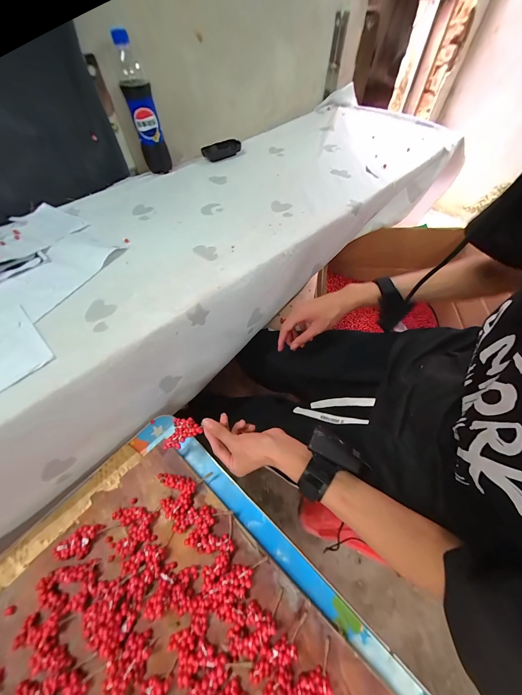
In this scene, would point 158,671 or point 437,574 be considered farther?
point 158,671

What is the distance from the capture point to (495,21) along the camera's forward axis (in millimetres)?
1272

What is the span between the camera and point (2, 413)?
29.1 cm

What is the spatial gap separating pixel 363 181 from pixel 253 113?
40.9cm

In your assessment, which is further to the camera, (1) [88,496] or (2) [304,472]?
(1) [88,496]

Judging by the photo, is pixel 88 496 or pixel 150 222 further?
pixel 150 222

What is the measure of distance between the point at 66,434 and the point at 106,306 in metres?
0.195

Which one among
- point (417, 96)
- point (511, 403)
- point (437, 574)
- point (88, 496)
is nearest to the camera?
point (511, 403)

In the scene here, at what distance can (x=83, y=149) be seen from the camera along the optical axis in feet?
1.830

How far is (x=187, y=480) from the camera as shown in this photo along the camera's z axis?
16.08 inches

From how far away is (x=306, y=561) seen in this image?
37.0 centimetres

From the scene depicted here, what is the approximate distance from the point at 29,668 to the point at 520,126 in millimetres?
2575

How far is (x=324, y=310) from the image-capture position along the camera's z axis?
450 millimetres

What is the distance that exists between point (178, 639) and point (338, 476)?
27.6 cm

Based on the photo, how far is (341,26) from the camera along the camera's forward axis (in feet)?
2.696

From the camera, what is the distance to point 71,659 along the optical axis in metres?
0.308

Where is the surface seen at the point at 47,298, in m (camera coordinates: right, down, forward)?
(-0.335, -0.076, 0.396)

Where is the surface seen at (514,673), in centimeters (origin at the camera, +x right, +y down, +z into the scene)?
(16.1, 20.8, 16.1)

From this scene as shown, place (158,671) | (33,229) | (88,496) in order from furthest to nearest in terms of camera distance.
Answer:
(33,229) → (88,496) → (158,671)

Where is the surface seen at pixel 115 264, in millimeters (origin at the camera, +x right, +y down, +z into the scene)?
(-258, -148, 450)

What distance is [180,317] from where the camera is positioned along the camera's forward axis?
0.376m

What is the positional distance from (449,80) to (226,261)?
206.3 centimetres

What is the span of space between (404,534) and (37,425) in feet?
1.488
